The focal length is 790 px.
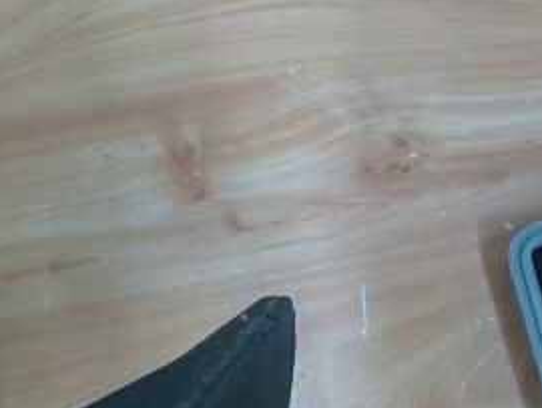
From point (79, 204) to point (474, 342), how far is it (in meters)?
0.176

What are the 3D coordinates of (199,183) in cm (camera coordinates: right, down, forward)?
(-2.9, -0.8, 34.4)

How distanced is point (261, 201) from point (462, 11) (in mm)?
121

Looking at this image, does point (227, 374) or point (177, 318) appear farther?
point (177, 318)

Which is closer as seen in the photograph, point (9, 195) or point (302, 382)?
point (302, 382)

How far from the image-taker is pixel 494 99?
33.1 centimetres

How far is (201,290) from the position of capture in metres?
0.339

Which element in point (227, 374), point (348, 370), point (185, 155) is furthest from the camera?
point (185, 155)

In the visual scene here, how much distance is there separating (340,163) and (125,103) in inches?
3.74

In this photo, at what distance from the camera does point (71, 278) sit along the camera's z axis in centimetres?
34.7

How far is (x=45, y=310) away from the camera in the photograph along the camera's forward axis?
347 mm

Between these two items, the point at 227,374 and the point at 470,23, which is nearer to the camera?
the point at 227,374

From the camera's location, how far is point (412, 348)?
1.059 feet

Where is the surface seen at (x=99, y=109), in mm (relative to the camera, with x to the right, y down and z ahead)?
(-71, -40, 354)

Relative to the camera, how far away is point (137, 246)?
0.345m

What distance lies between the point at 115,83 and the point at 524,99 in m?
0.176

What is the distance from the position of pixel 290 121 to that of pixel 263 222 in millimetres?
44

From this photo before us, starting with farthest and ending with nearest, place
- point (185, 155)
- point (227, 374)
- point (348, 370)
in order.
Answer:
1. point (185, 155)
2. point (348, 370)
3. point (227, 374)

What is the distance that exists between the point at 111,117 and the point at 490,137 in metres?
0.162

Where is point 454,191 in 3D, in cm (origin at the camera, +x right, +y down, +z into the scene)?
(7.8, -0.5, 32.8)

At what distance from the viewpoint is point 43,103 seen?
358 mm

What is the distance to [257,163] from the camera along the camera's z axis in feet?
1.122

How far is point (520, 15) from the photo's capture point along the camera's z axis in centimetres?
33.3
